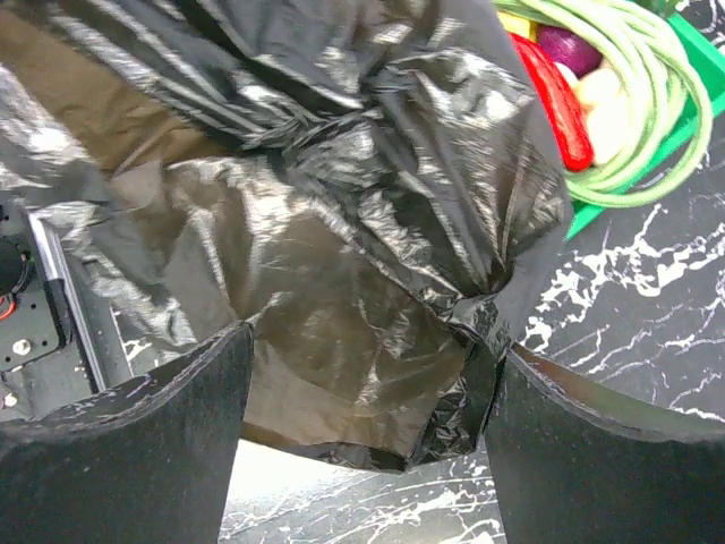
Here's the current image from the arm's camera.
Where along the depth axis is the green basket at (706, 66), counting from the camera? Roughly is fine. 15 inches
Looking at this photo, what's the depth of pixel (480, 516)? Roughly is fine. 16 inches
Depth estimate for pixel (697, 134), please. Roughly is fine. 14 inches
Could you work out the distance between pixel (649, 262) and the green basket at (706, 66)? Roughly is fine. 7 inches
